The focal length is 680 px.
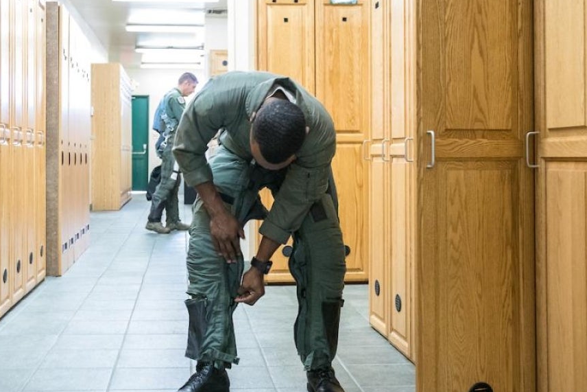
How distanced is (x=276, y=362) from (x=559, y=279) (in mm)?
1646

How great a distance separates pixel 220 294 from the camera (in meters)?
2.50

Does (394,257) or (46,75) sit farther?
(46,75)

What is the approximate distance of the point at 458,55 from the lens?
1.97m

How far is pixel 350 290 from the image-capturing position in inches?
195

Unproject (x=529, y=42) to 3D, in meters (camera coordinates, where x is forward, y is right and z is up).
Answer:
(1.99, 0.68, 0.45)

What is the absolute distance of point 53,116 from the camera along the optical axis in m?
5.33

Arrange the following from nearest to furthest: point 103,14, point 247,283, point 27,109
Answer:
1. point 247,283
2. point 27,109
3. point 103,14

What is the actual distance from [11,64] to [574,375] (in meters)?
3.59

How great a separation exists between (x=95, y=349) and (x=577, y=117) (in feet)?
8.25

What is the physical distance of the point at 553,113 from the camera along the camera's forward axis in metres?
1.90

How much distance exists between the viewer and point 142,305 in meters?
4.37

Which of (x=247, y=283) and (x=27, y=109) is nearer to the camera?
(x=247, y=283)

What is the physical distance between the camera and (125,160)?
41.5 ft

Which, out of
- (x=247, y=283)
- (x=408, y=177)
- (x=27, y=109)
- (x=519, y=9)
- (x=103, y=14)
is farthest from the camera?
(x=103, y=14)

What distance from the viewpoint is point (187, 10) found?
1181cm

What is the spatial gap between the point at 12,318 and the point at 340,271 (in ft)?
7.62

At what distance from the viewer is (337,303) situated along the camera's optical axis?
262 centimetres

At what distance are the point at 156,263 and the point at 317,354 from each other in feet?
11.9

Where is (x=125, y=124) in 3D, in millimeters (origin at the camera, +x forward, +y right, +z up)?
(12500, -3114, 1318)

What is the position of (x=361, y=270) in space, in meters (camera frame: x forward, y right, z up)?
(5.14, 0.50, -0.55)

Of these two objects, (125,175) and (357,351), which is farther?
(125,175)

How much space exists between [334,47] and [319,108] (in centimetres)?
273
